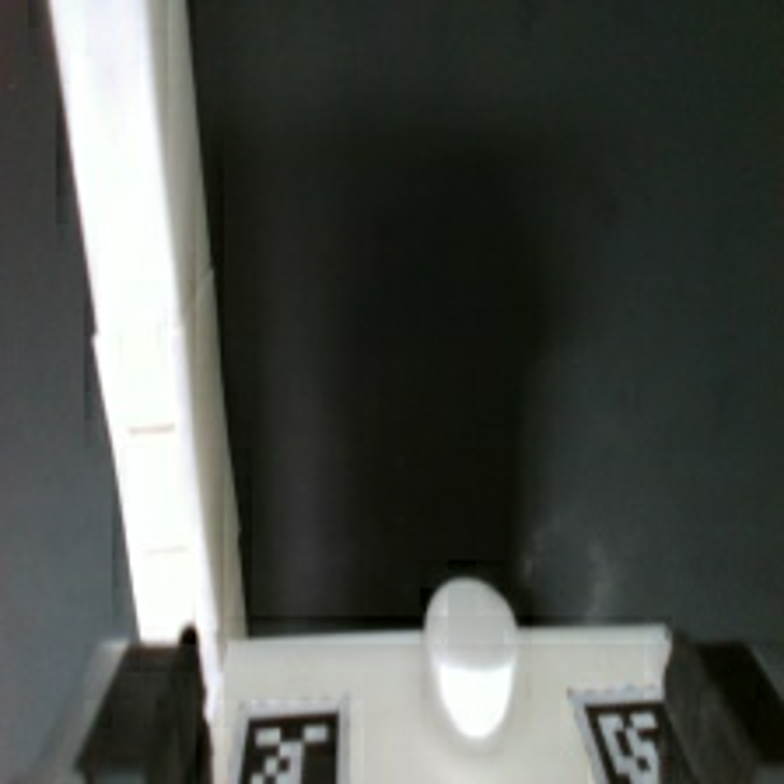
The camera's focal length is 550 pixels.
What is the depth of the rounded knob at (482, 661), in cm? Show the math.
Actual size ≈ 1.7 cm
Edges: (428, 661), (516, 661)
Apparent size = 516 - 428 = 88 px
Distance from the camera = focal length × actual size / apparent size = 550 × 1.7 / 88 = 10.6 cm
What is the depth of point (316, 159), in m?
0.159
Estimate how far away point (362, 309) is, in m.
0.169
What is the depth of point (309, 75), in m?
0.154
